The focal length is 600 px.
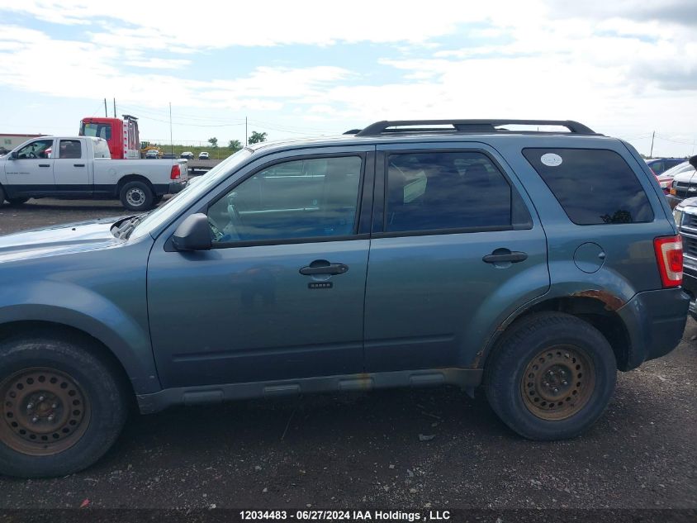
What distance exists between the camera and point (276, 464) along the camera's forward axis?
344cm

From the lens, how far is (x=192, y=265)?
10.8ft

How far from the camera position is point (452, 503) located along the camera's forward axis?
3082mm

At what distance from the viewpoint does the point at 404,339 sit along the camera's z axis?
353 cm

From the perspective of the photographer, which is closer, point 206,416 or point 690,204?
point 206,416

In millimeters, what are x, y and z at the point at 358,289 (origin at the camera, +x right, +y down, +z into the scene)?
(59, 160, 3393)

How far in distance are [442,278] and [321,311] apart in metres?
0.72

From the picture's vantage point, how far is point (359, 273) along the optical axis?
3.39m

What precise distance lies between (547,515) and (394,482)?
0.80 metres

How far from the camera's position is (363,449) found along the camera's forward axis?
363 cm

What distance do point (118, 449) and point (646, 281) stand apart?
3397 millimetres

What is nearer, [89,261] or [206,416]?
[89,261]

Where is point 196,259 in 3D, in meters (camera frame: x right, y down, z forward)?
(-0.84, -0.01, 3.29)

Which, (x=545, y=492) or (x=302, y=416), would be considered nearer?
(x=545, y=492)

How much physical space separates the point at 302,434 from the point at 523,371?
144 centimetres

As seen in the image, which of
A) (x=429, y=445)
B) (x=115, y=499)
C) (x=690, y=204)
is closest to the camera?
(x=115, y=499)

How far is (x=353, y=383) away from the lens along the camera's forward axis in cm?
356

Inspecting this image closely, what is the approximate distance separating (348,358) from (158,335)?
3.56 ft

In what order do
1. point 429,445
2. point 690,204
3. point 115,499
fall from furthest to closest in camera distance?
point 690,204 > point 429,445 > point 115,499

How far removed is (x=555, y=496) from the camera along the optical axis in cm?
313

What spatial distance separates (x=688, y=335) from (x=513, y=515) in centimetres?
386

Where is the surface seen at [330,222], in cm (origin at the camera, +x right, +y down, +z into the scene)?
(-10, -23, 350)

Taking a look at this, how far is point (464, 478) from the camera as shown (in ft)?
10.9
